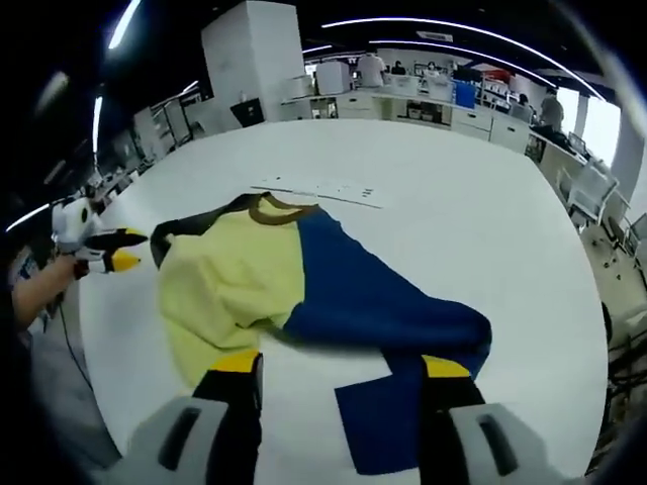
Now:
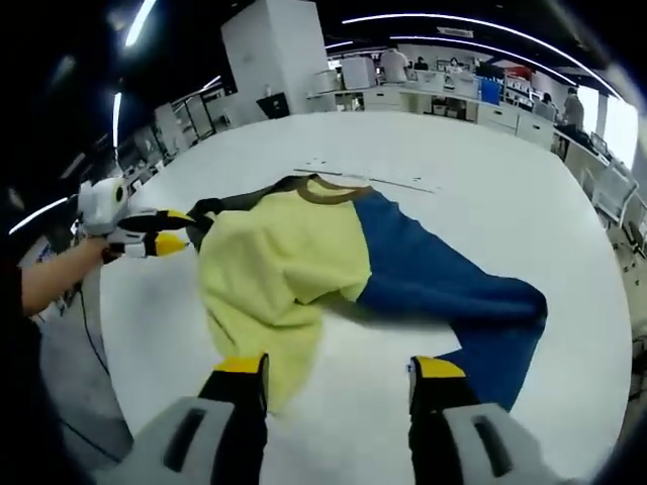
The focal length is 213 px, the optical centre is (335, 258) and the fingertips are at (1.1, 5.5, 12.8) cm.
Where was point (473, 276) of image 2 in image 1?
[410, 300]
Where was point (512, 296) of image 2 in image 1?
[451, 321]
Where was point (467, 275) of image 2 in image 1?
[403, 299]
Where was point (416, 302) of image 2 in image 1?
[344, 329]
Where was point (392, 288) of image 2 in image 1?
[322, 314]
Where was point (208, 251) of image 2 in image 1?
[165, 273]
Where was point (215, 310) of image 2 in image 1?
[170, 331]
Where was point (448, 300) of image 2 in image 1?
[379, 326]
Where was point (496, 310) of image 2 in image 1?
[433, 336]
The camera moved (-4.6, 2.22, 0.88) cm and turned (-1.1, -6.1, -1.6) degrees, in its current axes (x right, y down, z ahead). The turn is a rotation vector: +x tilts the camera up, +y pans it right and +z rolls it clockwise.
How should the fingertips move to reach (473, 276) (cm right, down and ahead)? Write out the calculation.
Same point in image 1: (410, 300)
Lens distortion: too large to triangulate
Depth ~ 19.0 cm
Right of the camera ~ 14.6 cm
Down from the camera ~ 1.9 cm
Offset = (right, down, depth) - fingertips = (14.6, 1.9, 19.0) - (1.1, 5.5, 12.8) = (13.5, -3.6, 6.2) cm
Would closing now pinch that exact spot? no
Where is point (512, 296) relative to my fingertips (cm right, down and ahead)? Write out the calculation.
Same point in image 1: (451, 321)
Lens distortion: too large to triangulate
Depth ~ 15.1 cm
Right of the camera ~ 17.1 cm
Down from the camera ~ 3.7 cm
Offset = (right, down, depth) - fingertips = (17.1, 3.7, 15.1) - (1.1, 5.5, 12.8) = (16.0, -1.8, 2.3) cm
Would closing now pinch that exact spot? no
